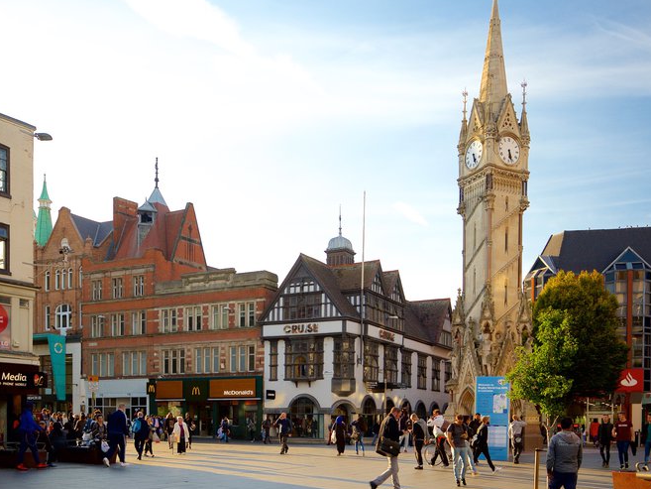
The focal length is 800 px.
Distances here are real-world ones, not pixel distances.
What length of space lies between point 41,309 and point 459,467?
53.2 m

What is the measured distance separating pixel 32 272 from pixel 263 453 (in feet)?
38.5

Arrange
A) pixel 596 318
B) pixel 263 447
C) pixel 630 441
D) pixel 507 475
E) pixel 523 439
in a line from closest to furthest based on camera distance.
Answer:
1. pixel 507 475
2. pixel 630 441
3. pixel 523 439
4. pixel 263 447
5. pixel 596 318

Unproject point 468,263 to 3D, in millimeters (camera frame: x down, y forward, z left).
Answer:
(1342, 56666, -10173)

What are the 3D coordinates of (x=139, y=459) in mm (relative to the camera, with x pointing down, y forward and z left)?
(7072, 26337, 6122)

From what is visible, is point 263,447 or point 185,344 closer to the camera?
point 263,447

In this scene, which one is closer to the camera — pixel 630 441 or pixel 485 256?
pixel 630 441

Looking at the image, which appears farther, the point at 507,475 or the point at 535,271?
the point at 535,271

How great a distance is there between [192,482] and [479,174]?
4163cm

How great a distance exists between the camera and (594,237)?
223 ft

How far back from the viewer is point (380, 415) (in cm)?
5305

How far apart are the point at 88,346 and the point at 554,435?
177ft

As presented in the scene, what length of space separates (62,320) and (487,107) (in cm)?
3656

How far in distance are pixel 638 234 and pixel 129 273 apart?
41249 mm

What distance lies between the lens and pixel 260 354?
54.0 m

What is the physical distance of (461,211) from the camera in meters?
58.1

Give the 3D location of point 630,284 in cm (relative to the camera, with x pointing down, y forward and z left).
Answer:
(303, 6055, -2333)

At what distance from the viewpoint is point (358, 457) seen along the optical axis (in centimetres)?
3050

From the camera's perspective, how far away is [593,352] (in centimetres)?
5044

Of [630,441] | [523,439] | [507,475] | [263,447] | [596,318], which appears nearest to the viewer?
[507,475]

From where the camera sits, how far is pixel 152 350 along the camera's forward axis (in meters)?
58.7

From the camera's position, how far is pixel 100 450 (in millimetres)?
23660

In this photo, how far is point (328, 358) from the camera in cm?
5158
